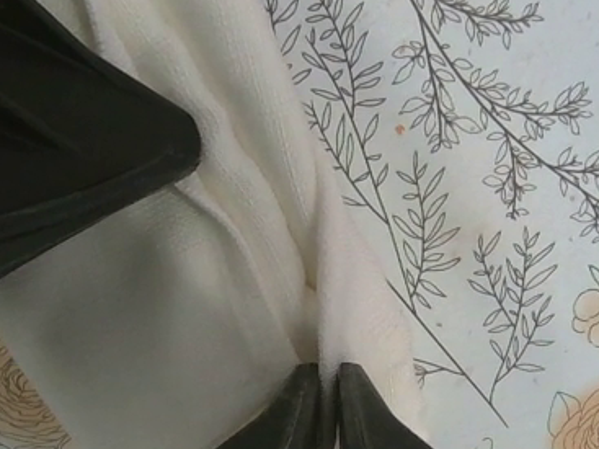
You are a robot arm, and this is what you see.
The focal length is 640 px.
Depth-wise, which is further back, the spot at pixel column 61, row 154 or the spot at pixel column 578, row 297? Return JSON.
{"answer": "spot at pixel column 578, row 297"}
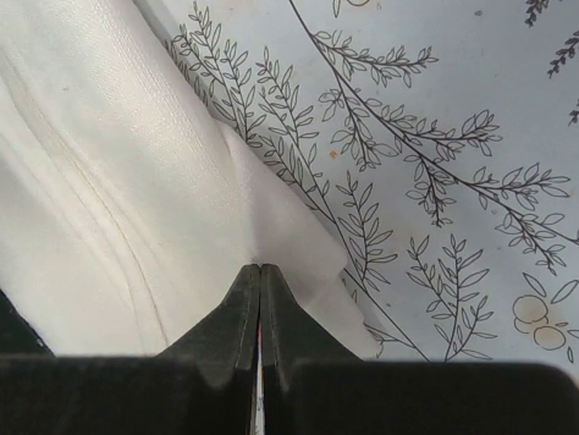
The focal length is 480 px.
Depth-wise, which is further back, the spot at pixel column 211, row 225 or the spot at pixel column 312, row 62? Return JSON.
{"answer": "spot at pixel column 211, row 225"}
